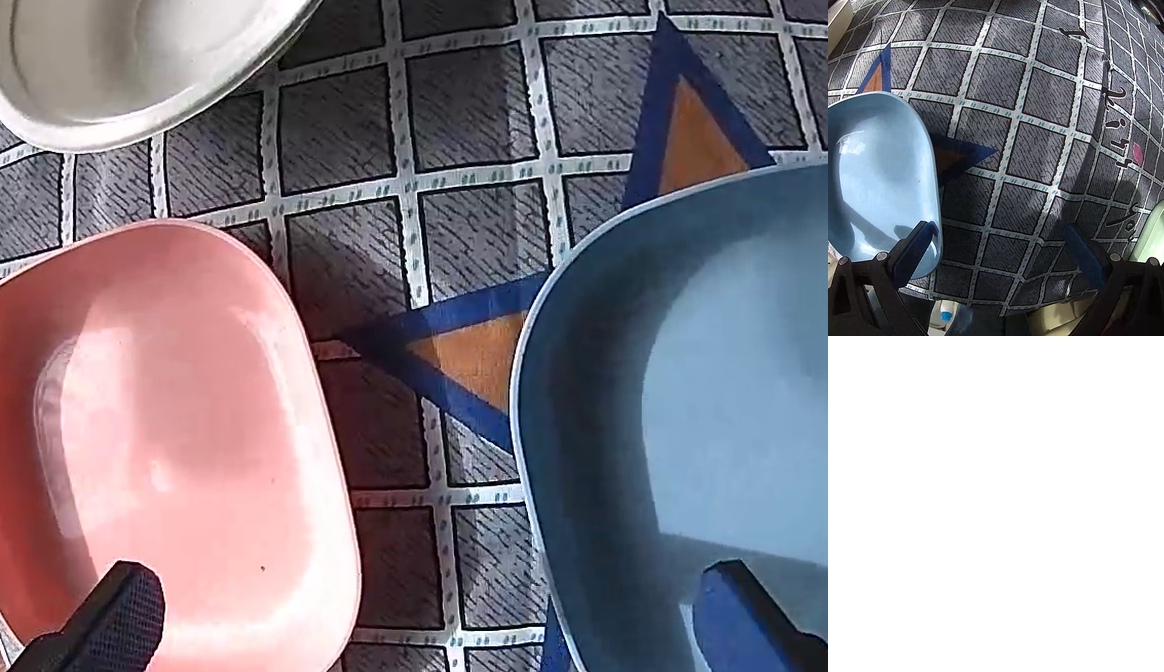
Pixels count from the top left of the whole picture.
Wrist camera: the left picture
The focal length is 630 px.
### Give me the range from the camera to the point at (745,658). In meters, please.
The point at (745,658) lies at roughly 0.08 meters from the camera.

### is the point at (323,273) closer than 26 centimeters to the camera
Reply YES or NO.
YES

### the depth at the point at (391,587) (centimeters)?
In camera coordinates, the point at (391,587) has a depth of 20 centimeters.

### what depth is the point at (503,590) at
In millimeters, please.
The camera sees the point at (503,590) at a depth of 189 millimeters.

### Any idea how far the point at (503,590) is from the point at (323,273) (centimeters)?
From the point at (503,590) to the point at (323,273) it is 12 centimeters.

